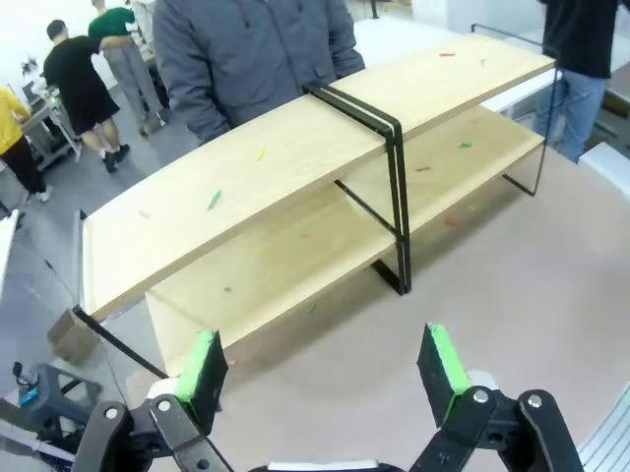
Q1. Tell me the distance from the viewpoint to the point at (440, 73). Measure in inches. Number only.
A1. 19.0

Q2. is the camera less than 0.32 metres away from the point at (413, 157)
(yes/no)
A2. no

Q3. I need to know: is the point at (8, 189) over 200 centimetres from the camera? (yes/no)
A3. yes

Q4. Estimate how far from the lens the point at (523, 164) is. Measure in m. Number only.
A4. 0.778

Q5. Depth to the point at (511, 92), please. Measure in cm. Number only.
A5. 95.7

